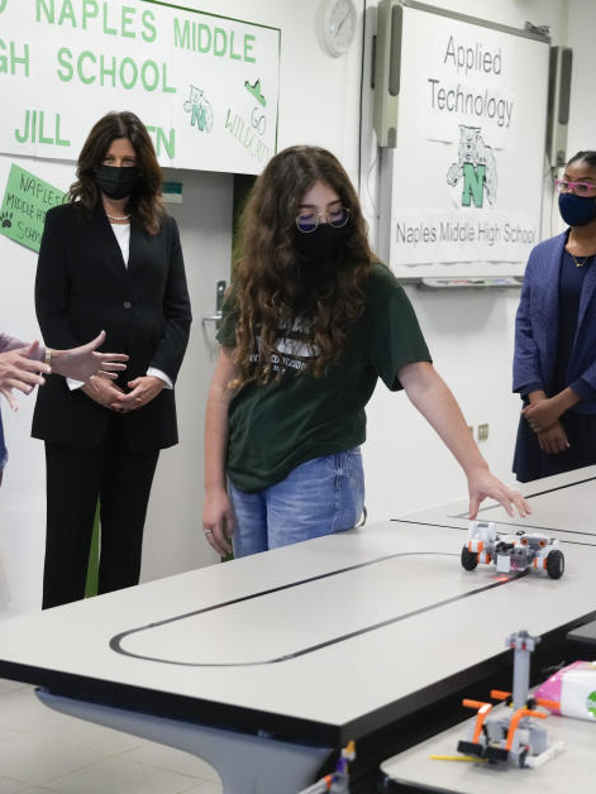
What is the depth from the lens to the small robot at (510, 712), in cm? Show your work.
Edge pixels: (522, 629), (522, 768)
Real span parallel to the image plane ≈ 16.6 cm
Span in pixels = 768 - 629 = 139 px
Focal length ≈ 1330 px
Distance from the camera = focal length * real span / span in pixels = 1330 * 16.6 / 139 = 158.8 cm
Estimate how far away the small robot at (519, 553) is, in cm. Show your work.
Edge pixels: (461, 549), (565, 560)
Real span parallel to the image plane ≈ 18.7 cm
Span in pixels = sqrt((565 - 461)^2 + (560 - 549)^2) = 105 px
Distance from the camera = focal length * real span / span in pixels = 1330 * 18.7 / 105 = 236.9 cm
